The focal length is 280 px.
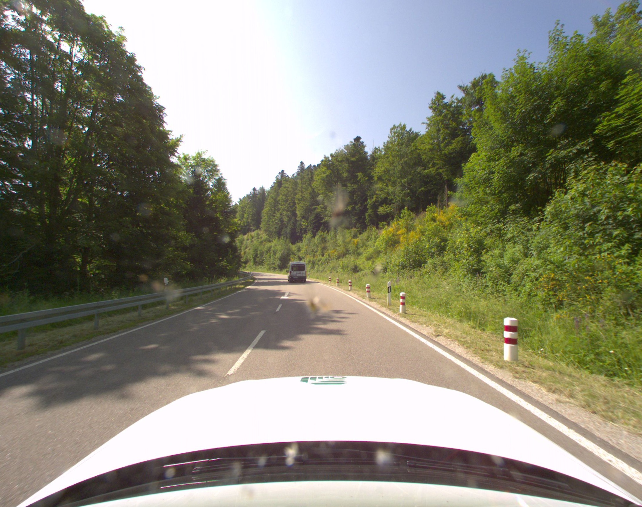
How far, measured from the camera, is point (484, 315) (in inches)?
287

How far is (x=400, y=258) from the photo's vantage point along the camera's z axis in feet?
81.8

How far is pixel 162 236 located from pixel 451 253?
24705mm

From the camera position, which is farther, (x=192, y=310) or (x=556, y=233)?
(x=192, y=310)

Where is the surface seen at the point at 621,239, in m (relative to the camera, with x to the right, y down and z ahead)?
(7.27, -0.32, 6.93)

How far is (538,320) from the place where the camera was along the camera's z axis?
614cm

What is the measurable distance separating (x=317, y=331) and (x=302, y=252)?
70605 mm

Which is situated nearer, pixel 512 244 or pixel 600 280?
pixel 600 280

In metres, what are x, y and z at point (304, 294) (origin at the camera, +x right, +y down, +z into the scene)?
(-1.04, 2.56, 17.39)

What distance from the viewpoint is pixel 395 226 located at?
147 ft

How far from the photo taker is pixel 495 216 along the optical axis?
17.3 metres

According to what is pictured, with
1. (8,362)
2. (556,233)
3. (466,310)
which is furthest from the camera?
(556,233)

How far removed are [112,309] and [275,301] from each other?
7.15m

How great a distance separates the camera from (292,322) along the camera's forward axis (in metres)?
8.27

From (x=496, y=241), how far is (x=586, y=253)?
11.8 meters

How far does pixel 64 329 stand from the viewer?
25.9 feet

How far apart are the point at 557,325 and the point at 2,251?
22.6 m

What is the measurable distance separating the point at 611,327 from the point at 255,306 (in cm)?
1088

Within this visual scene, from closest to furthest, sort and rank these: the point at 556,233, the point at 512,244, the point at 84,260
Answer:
the point at 556,233 → the point at 512,244 → the point at 84,260

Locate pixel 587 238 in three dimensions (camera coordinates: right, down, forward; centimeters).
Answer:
(712, -40, 763)

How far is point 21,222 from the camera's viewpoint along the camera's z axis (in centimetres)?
1550

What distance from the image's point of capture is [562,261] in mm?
6942

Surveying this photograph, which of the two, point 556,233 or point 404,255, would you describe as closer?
point 556,233
